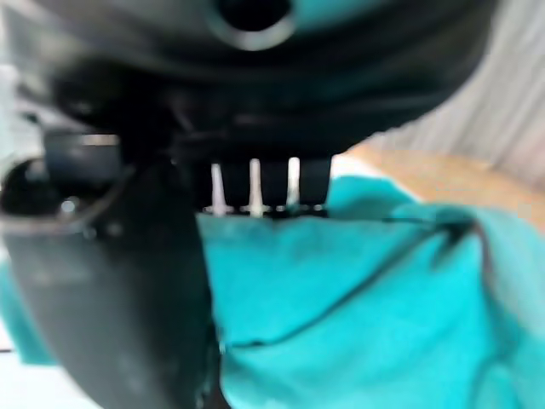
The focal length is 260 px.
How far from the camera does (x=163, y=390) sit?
0.068 metres

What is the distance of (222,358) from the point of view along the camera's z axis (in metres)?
0.083

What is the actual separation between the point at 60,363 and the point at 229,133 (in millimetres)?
72

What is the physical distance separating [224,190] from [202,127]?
4.6 centimetres

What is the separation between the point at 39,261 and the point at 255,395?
71 millimetres

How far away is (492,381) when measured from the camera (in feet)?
0.317

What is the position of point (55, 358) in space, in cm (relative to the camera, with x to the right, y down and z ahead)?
(-5.4, 3.6, 6.4)

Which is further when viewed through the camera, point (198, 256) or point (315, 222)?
point (315, 222)

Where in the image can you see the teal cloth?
(358,308)

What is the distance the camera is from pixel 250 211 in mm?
118

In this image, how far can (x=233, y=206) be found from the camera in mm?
121

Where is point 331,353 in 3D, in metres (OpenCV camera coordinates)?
(0.018, 0.043, 0.078)

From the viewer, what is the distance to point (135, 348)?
6.0 centimetres

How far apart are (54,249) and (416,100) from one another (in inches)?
3.34

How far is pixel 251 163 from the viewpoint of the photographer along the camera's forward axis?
0.117 m

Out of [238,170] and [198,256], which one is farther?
[238,170]

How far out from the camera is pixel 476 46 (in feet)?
0.184
